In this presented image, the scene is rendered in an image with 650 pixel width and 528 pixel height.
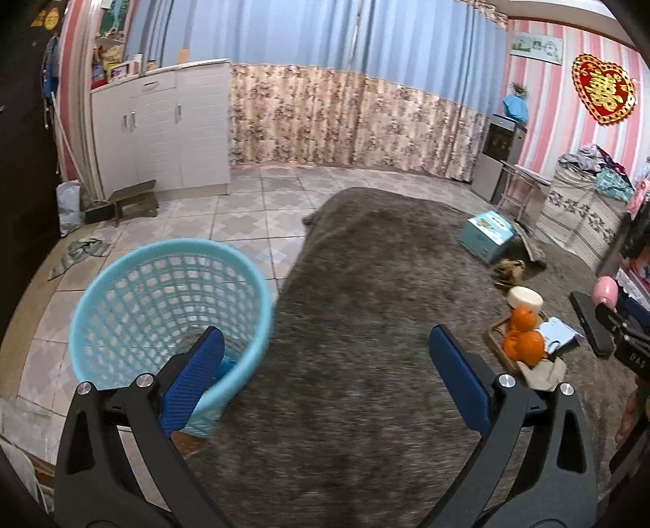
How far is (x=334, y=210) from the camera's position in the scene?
430mm

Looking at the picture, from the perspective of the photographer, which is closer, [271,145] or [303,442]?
[303,442]

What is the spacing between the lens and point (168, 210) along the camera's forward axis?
1.36 m

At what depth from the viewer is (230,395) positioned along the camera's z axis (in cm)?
16.9

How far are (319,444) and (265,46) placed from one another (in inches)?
90.97

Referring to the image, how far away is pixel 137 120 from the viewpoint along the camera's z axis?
1.06 meters

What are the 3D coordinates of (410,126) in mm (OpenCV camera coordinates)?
(882, -1355, 2205)

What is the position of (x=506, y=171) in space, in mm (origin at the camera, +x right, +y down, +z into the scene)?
(1981, -956, 2090)

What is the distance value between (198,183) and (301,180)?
0.81m

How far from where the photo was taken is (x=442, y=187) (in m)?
2.40

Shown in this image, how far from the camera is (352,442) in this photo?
148mm

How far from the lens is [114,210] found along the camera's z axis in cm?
114.8

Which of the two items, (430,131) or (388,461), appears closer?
(388,461)

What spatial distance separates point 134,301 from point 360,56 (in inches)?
93.29

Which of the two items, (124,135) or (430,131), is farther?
(430,131)

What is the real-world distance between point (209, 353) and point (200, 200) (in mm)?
1665

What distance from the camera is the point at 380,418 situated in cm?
16.6
